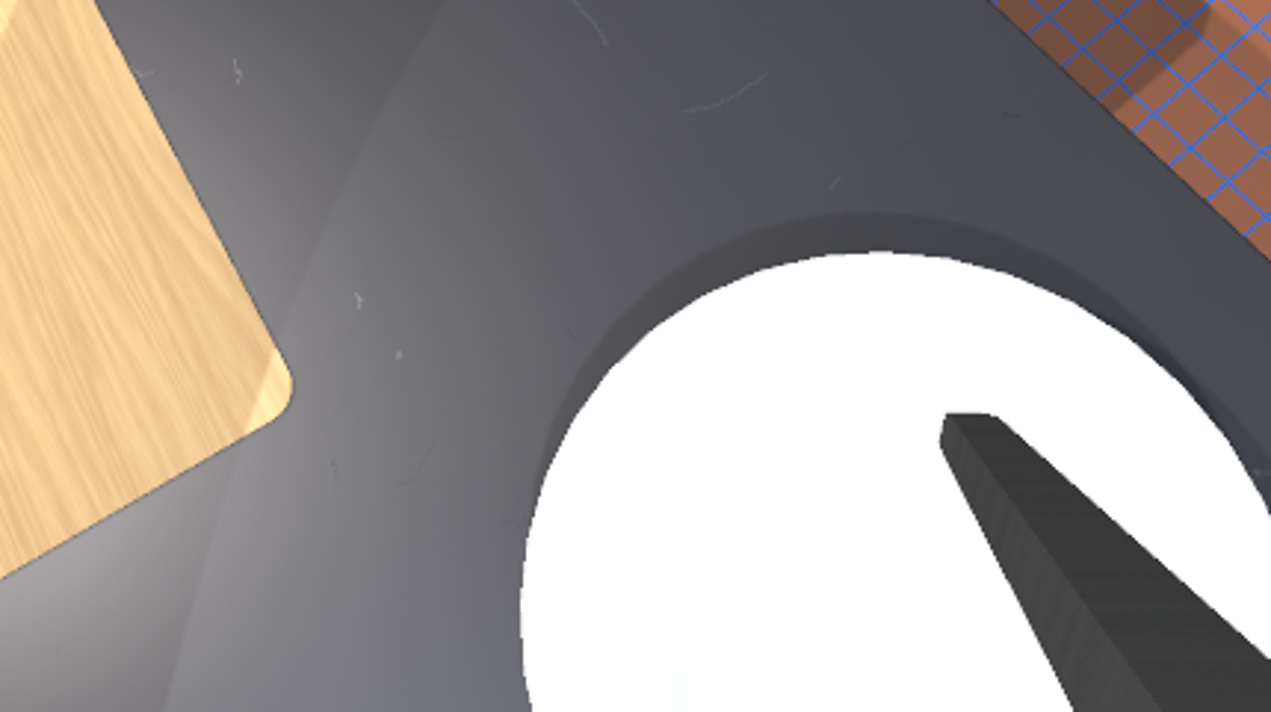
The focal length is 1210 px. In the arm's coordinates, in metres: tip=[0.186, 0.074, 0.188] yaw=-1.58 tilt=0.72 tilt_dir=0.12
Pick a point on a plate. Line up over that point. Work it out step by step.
Plate: at (840, 536)
Where the gripper would land if lowered vertically: (547, 498)
Offset right in the picture ≈ 0.082 m
Offset up in the picture ≈ -0.010 m
Picture right, in the arm's axes = (cos(yaw), sin(yaw)) = (cos(-1.58), sin(-1.58)) = (-0.009, -1.000)
Picture up, in the arm's axes = (-sin(yaw), cos(yaw)) = (1.000, -0.009)
Move = offset right × picture right + offset up × picture up = 0.082 × (-0.009, -1.000) + (-0.010) × (1.000, -0.009) = (-0.011, -0.082) m
Target = tip + move = (0.186, 0.074) + (-0.011, -0.082) = (0.175, -0.008) m
Distance to move = √((-0.011)² + (-0.082)²) = 0.083 m
Lined up already (within 0.02 m)? 0.083 ≥ 0.02, so no
